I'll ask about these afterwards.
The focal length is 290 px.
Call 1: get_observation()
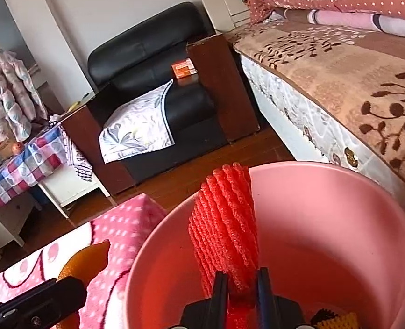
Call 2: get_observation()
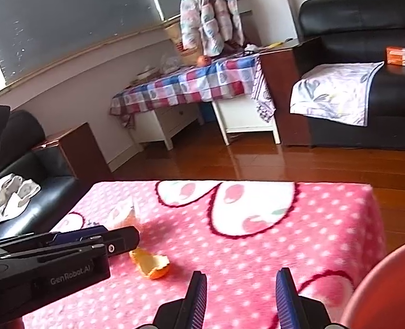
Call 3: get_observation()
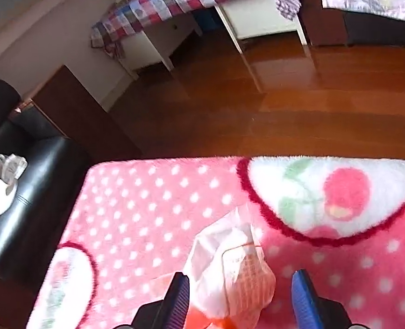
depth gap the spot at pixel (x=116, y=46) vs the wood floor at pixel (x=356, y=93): 864 millimeters.
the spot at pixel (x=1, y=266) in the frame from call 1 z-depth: 1725 millimeters.
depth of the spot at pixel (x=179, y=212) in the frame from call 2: 403 millimeters.
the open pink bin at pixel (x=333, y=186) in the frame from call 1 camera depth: 241 millimeters.
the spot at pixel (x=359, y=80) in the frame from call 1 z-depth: 401 millimeters.
